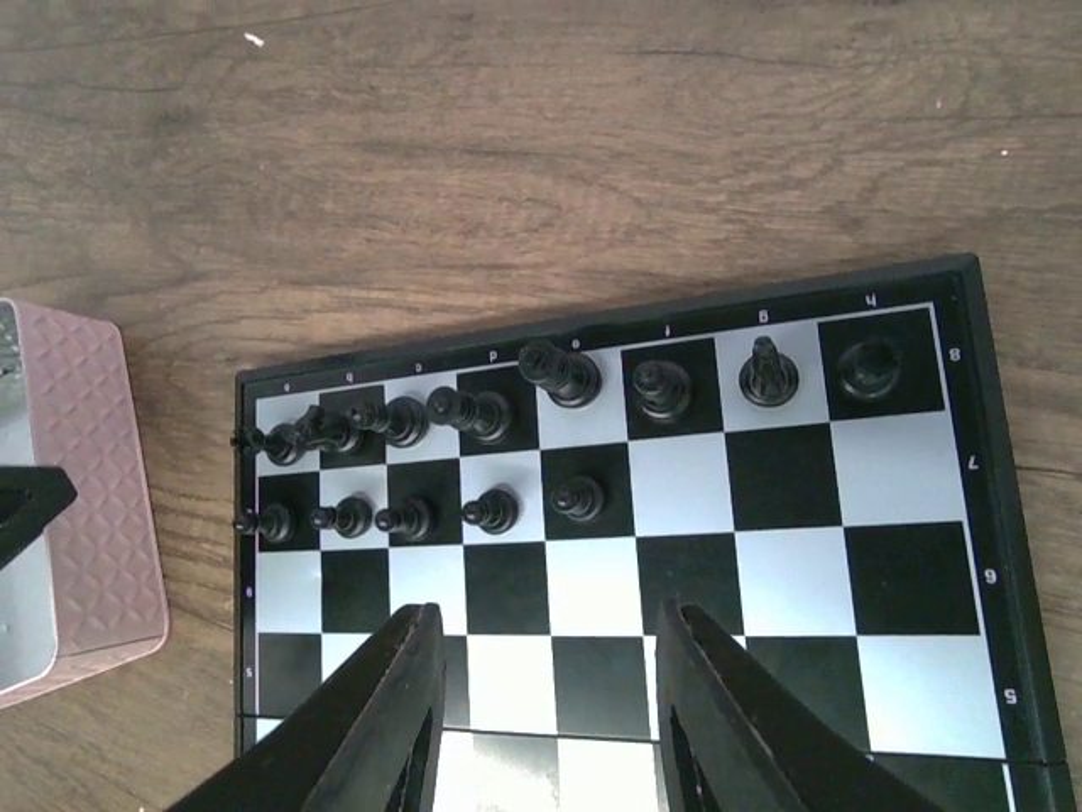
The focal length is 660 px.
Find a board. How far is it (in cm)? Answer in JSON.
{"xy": [847, 532], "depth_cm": 19.6}
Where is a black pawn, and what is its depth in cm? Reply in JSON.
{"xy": [494, 511], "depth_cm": 22.6}
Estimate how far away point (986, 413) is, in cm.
18.8
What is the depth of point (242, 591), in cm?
27.2
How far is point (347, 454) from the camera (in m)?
0.261
